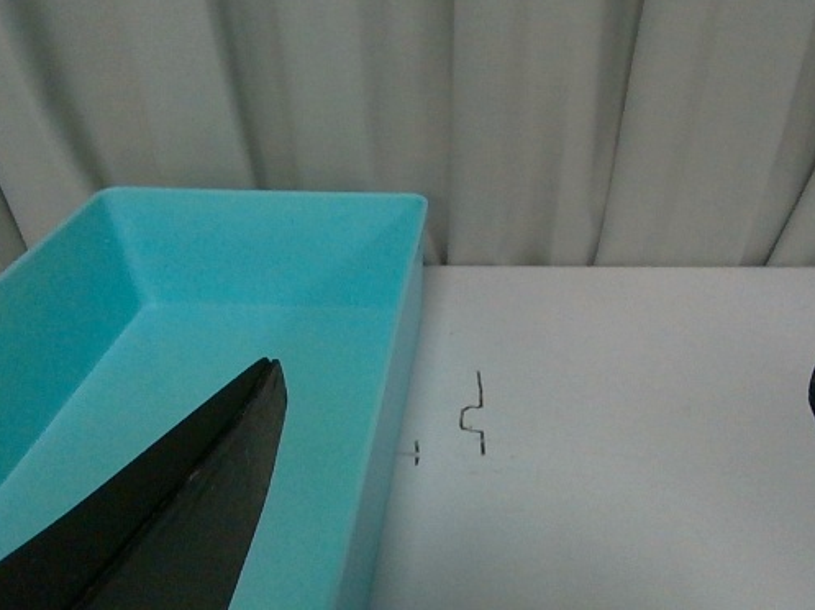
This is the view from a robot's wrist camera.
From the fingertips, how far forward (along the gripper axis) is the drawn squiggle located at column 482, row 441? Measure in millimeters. 211
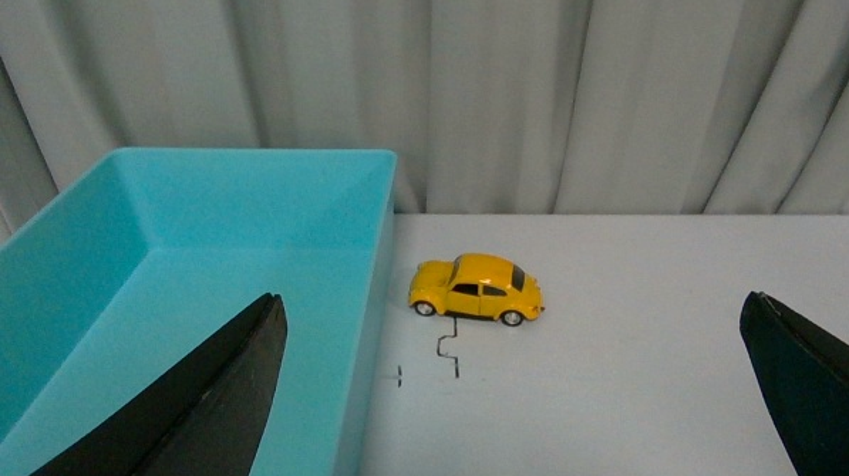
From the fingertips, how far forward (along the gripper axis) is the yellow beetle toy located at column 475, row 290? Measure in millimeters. 255
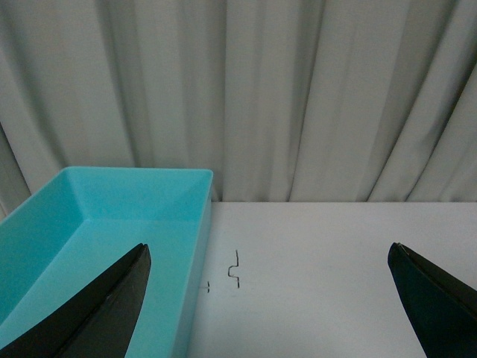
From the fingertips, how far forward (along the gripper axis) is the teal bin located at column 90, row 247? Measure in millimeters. 274
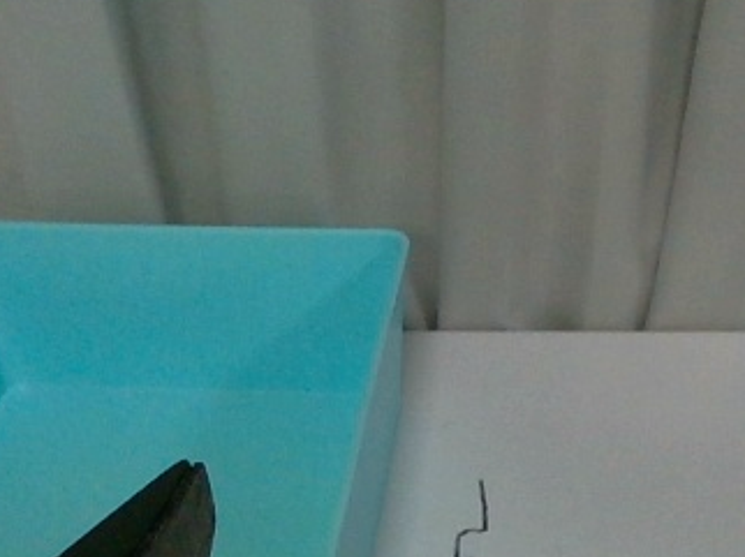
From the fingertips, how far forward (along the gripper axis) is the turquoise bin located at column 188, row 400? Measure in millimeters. 326
